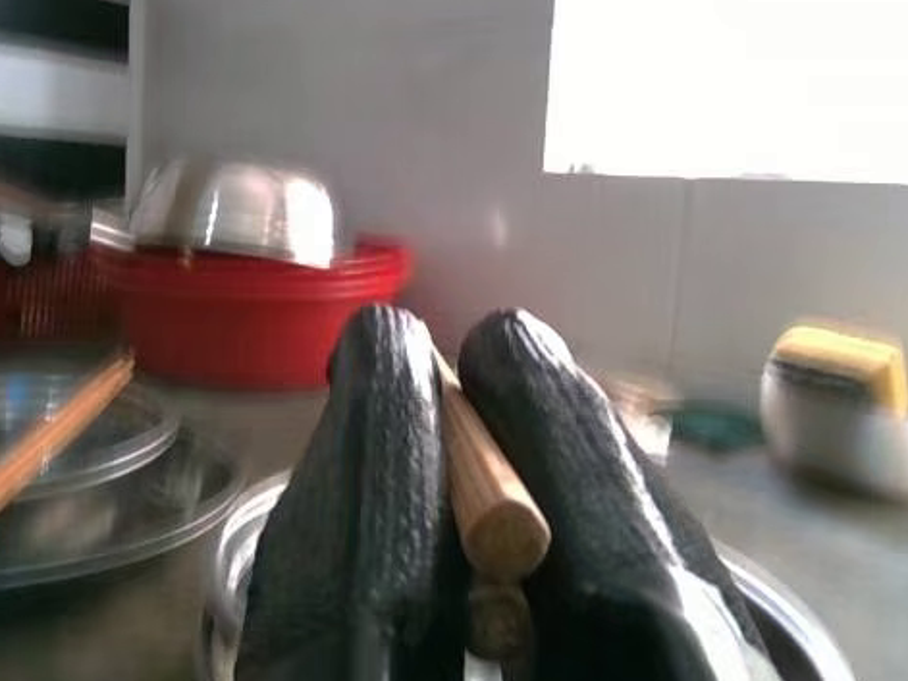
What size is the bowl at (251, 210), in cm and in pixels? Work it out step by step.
True size ≈ 16.8 cm
Edges: (138, 197), (338, 221)
Size in the image = sqrt((338 - 138)^2 + (221 - 197)^2) = 201 px
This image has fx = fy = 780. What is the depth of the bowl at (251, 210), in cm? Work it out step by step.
Distance from the camera = focal length * true size / size in the image = 780 * 16.8 / 201 = 65.2 cm
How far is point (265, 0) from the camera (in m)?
0.913
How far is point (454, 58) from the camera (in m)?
0.793
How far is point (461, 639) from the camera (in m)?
0.061
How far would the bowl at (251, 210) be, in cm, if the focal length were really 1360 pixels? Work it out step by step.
Distance from the camera = focal length * true size / size in the image = 1360 * 16.8 / 201 = 113.7 cm
